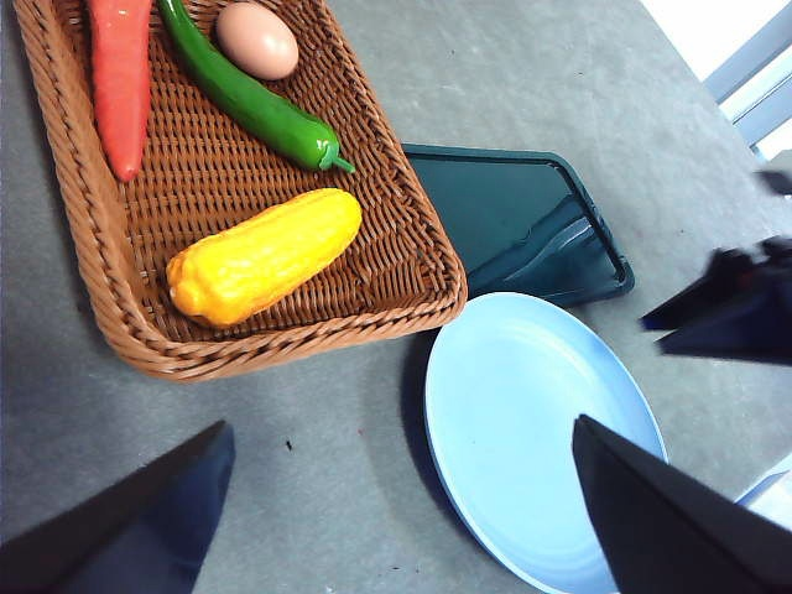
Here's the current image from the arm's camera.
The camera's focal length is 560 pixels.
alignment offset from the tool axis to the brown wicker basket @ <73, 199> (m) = left 0.141, up 0.026
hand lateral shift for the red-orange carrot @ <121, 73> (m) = left 0.157
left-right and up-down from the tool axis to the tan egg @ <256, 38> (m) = left 0.101, up 0.101
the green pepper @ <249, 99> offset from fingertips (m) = left 0.101, up 0.063, forward 0.277
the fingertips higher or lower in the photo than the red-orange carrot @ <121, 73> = lower
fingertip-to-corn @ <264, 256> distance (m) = 0.177
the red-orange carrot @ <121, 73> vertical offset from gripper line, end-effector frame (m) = up 0.078
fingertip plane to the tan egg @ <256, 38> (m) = 0.313
